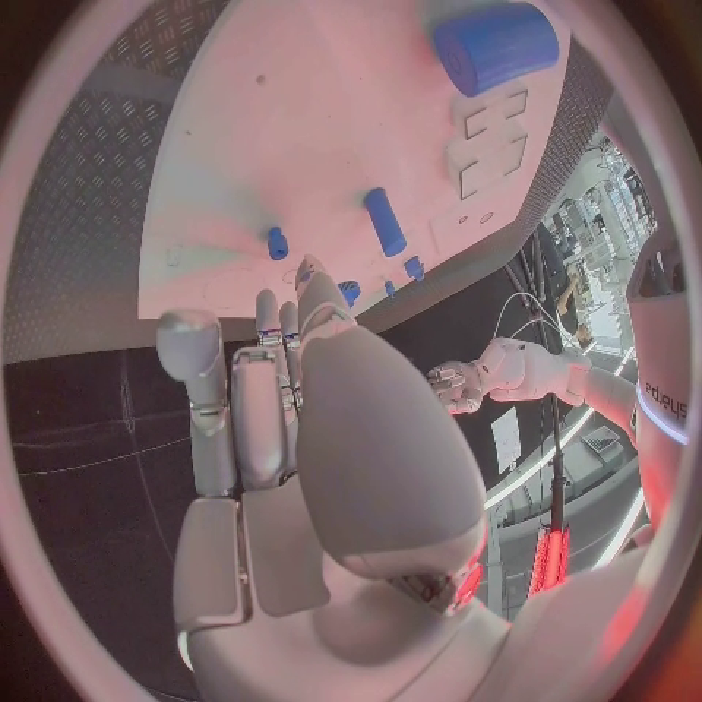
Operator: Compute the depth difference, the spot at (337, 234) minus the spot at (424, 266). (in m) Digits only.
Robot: -0.146
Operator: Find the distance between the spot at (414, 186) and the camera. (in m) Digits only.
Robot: 0.137
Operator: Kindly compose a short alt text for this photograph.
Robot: A robotic hand reaches toward a pale surface holding several blue objects, viewed through a round wide-angle lens.
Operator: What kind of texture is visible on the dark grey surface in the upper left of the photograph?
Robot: A repeating pattern of short raised dashes
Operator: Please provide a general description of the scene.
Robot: A pale robotic hand with jointed fingers extends toward a light-coloured work surface on which several blue objects of differing sizes are placed. To the right, another robotic hand and arm are visible, along with part of a robot's body. The background includes a dark floor, bright strips of light and a red glow.
